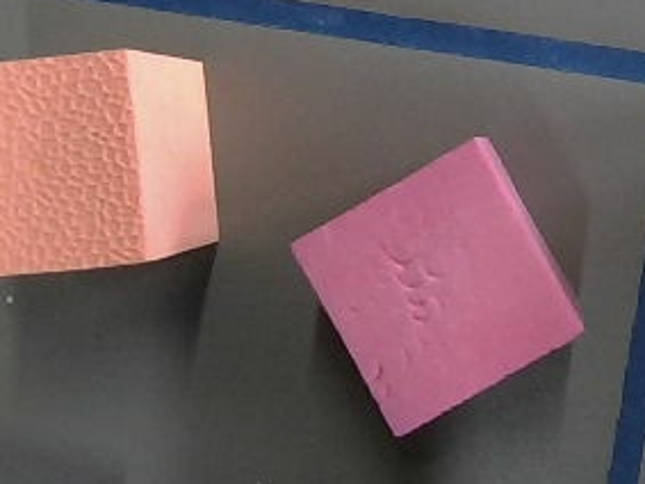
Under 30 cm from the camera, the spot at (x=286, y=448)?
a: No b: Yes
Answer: a
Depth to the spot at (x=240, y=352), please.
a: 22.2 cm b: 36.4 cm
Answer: b
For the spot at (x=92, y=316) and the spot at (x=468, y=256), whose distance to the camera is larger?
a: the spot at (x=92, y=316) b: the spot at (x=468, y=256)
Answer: a
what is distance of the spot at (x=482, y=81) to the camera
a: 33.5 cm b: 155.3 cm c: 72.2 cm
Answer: a
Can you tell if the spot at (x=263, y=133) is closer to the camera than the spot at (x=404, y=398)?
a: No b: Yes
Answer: a
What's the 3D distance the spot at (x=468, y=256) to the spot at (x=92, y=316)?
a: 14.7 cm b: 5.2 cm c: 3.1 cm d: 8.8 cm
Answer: a
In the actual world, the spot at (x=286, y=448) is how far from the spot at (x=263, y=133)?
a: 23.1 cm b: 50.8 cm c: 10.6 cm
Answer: c
